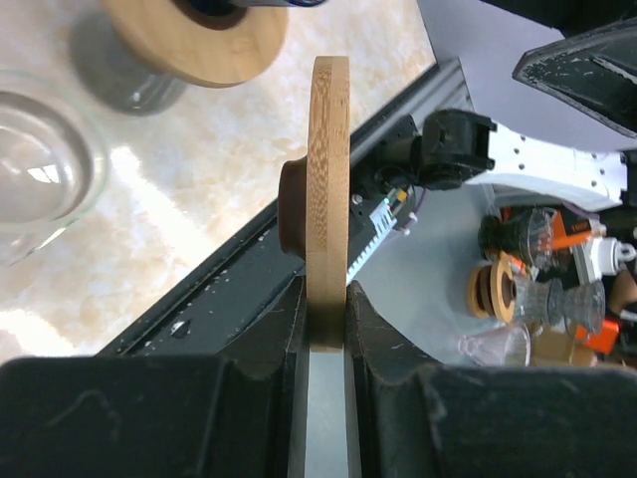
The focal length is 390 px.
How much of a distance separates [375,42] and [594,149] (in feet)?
1.50

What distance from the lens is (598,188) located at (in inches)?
18.22

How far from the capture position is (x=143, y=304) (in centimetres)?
33.3

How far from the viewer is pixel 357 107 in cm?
52.5

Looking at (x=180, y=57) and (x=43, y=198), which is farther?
(x=43, y=198)

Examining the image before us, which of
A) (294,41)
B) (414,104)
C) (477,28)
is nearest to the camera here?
(294,41)

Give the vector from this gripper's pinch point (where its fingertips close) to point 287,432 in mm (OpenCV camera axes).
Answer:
(-7, 13, -84)

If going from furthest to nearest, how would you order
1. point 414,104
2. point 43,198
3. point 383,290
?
1. point 414,104
2. point 383,290
3. point 43,198

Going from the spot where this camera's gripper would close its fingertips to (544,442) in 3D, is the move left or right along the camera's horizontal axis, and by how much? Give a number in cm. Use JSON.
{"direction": "right", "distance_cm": 1.6}

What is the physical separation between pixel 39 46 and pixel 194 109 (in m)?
0.12

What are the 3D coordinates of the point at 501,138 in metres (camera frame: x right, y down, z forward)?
(0.206, -0.117, 0.448)

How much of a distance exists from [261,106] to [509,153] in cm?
28.6

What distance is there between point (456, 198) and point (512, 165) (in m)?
0.26

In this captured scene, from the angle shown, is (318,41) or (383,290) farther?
(383,290)

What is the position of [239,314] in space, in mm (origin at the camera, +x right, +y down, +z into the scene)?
(-85, 76, 394)

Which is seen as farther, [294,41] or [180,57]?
[294,41]

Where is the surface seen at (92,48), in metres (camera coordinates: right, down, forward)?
(-0.183, -0.151, 0.303)

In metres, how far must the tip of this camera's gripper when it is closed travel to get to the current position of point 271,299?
0.28

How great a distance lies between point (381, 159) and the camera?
52.5 cm

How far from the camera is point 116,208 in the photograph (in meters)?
0.32

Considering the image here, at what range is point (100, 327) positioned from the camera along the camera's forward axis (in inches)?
12.17

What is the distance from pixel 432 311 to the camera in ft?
2.15

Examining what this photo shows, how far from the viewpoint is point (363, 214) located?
0.52 m

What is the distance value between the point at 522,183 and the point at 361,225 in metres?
0.20

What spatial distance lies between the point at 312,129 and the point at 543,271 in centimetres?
89.9

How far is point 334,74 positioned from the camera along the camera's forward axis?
4.81 inches

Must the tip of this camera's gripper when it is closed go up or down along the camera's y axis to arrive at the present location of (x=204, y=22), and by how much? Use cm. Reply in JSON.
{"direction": "up", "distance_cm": 14.2}
